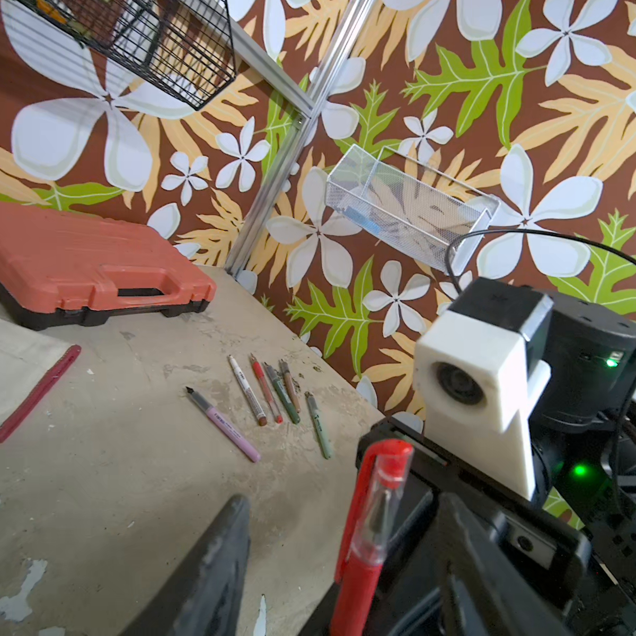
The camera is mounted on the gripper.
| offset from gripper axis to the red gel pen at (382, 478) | right 1.1 cm; up 0.4 cm |
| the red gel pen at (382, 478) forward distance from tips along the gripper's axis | 0.8 cm |
